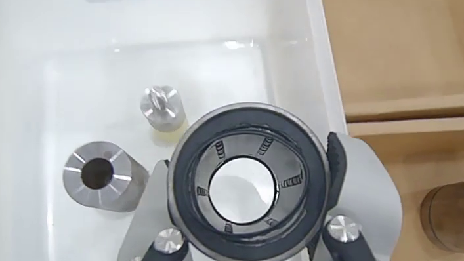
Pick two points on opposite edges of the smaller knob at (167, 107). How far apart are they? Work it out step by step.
Physical span: about 2.4 cm
Endpoints: (144, 115), (182, 103)
Apparent span = sqrt((182 - 144)^2 + (115 - 103)^2) = 40 px
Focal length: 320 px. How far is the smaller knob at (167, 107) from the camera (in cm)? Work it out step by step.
Distance from the camera = focal length * physical span / apparent span = 320 * 2.4 / 40 = 19.2 cm
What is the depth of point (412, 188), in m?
0.243
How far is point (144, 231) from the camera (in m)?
0.095
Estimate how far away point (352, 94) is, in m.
0.253
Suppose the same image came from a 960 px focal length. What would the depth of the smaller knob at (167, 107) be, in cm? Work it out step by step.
Distance from the camera = focal length * physical span / apparent span = 960 * 2.4 / 40 = 57.6 cm
